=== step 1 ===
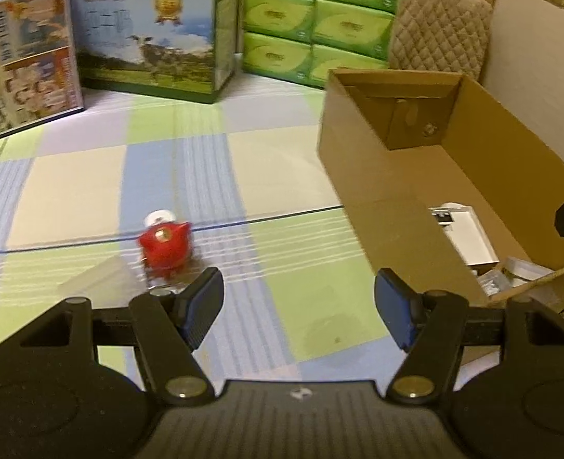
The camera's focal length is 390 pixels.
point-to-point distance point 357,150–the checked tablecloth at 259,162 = 6.3 inches.
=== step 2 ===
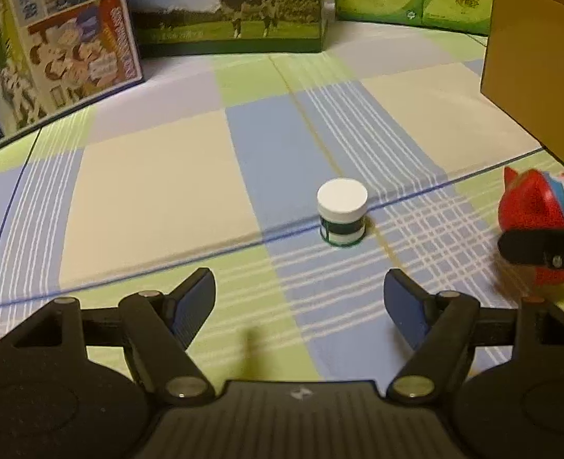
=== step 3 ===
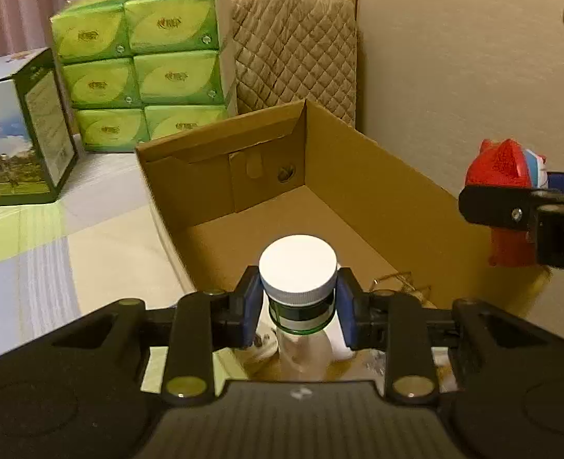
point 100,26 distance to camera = 17.7 inches.
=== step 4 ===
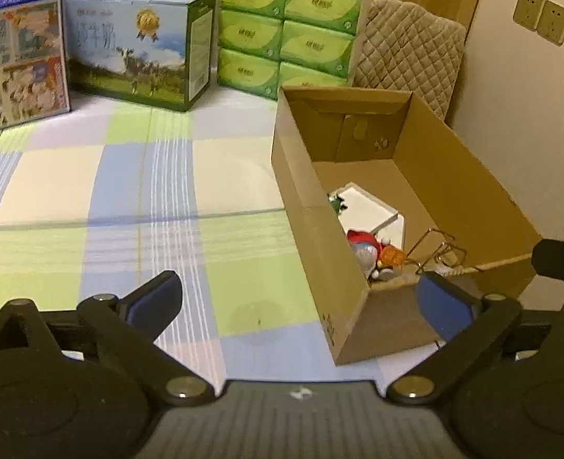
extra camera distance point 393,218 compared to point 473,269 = 7.8 inches.
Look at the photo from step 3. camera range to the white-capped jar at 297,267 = 5.5 inches.
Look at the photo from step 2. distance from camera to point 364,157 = 11.8 inches.
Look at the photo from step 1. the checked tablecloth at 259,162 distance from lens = 19.9 inches.
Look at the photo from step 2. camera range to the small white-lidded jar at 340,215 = 8.9 inches.
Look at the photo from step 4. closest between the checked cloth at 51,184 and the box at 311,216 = The box.
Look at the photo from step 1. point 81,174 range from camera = 18.2 inches.
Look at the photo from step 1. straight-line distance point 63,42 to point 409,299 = 22.8 inches.
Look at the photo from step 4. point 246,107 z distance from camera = 27.4 inches.
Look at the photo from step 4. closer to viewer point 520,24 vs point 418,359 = Point 418,359.
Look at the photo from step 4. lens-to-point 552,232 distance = 30.1 inches.
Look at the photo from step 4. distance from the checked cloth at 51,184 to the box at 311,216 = 14.9 inches.
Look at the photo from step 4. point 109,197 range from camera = 19.3 inches.
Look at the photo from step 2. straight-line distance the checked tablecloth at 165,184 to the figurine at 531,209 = 10.0 inches.
